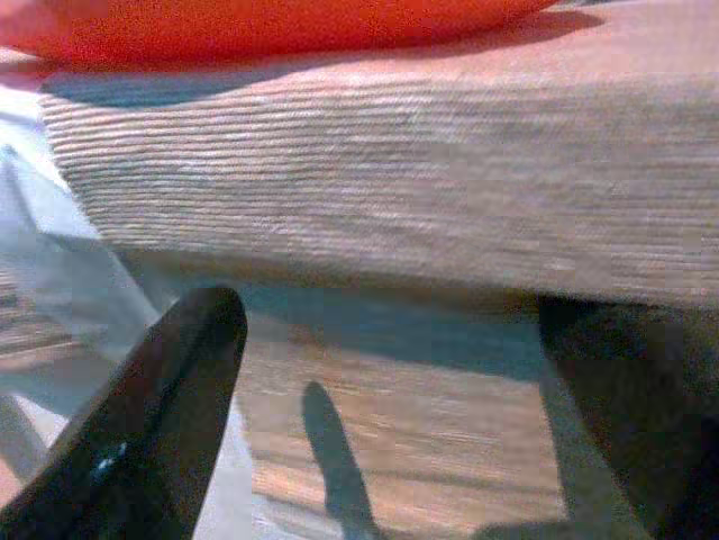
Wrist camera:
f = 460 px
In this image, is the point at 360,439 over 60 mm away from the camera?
Yes.
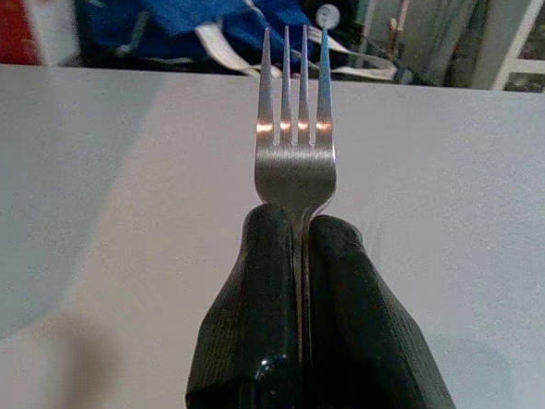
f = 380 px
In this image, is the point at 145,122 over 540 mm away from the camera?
No.
